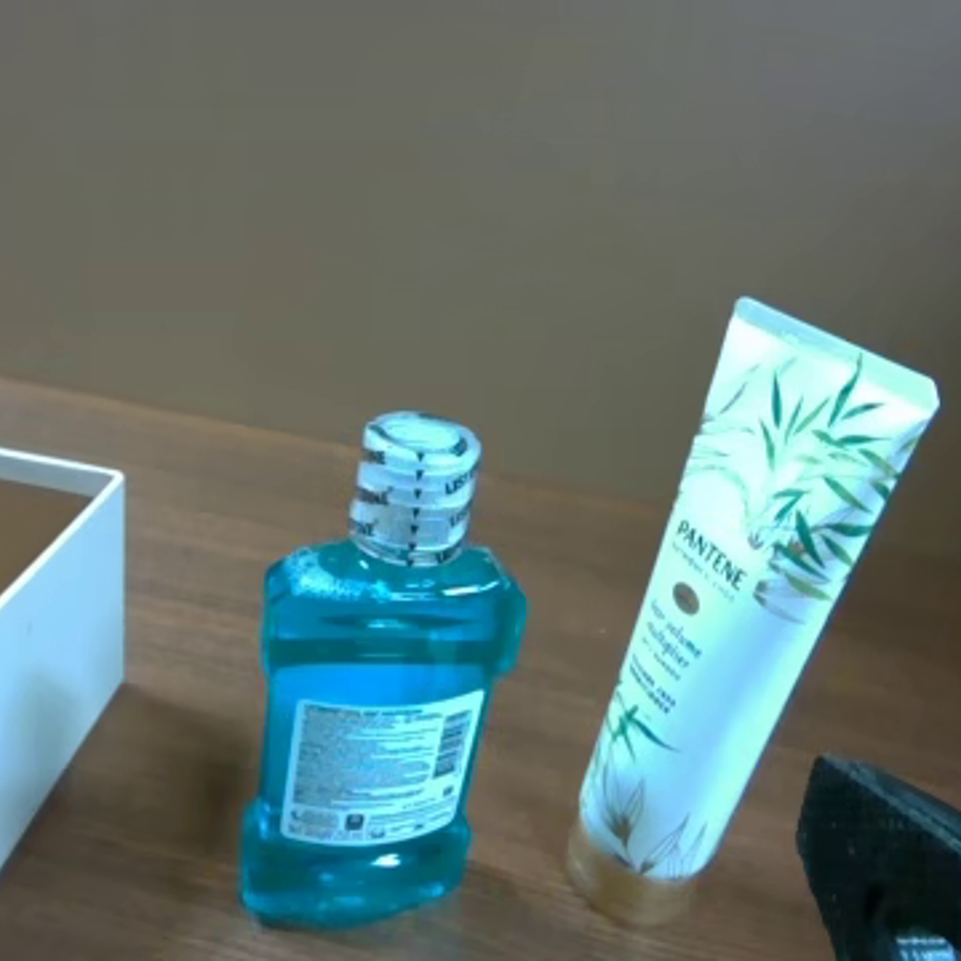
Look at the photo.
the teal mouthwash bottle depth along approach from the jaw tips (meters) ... 0.13
